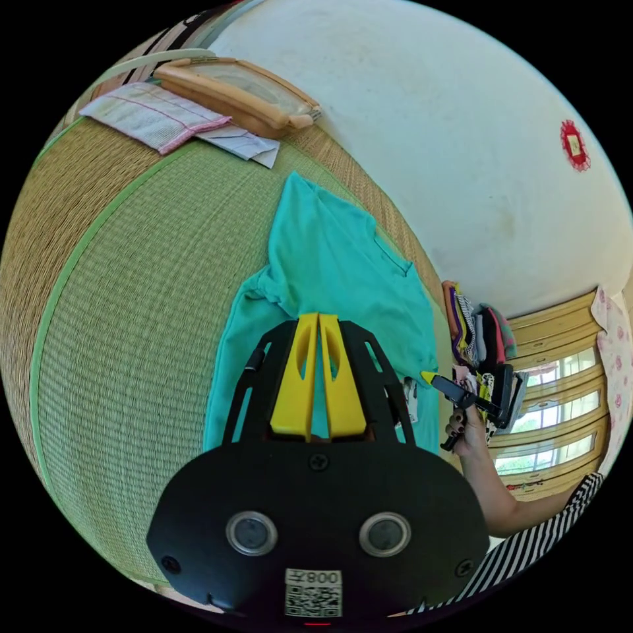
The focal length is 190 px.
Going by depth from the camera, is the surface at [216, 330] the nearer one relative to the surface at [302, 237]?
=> yep
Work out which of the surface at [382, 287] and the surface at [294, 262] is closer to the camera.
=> the surface at [294, 262]
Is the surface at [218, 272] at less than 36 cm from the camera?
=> yep
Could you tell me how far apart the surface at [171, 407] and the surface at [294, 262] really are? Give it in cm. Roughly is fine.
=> 29 cm
